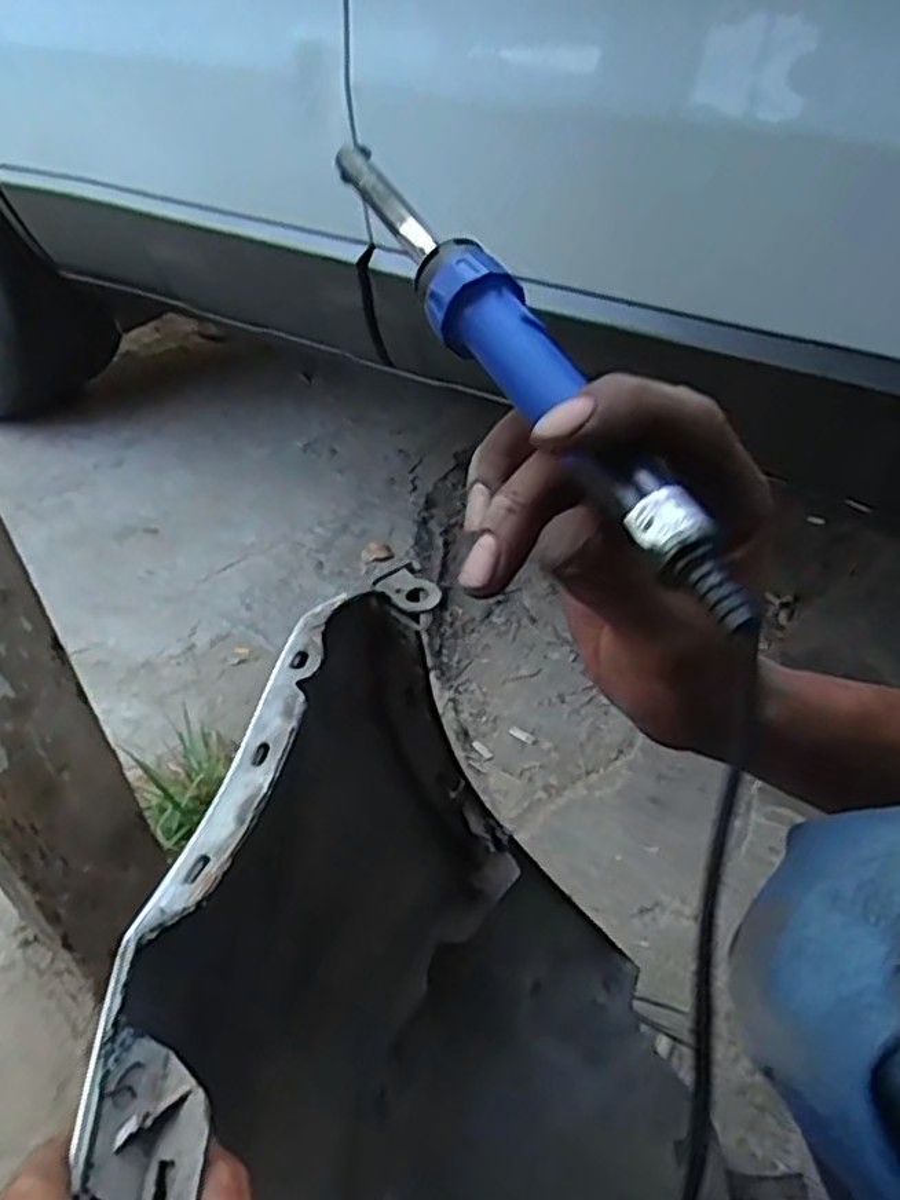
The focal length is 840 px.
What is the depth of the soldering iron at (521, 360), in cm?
24.1
